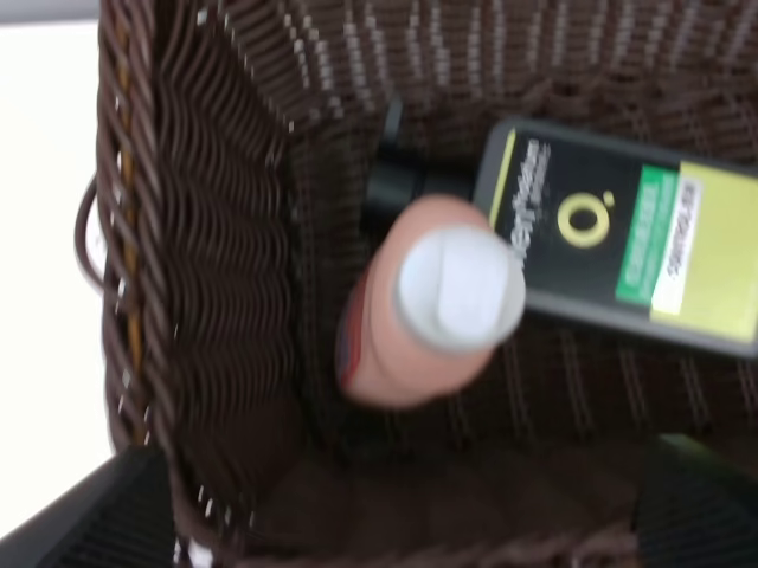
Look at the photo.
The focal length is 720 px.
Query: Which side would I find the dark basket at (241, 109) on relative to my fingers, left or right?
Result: It's left for the dark basket at (241, 109).
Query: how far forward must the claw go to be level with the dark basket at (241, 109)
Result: Around 152 millimeters to go.
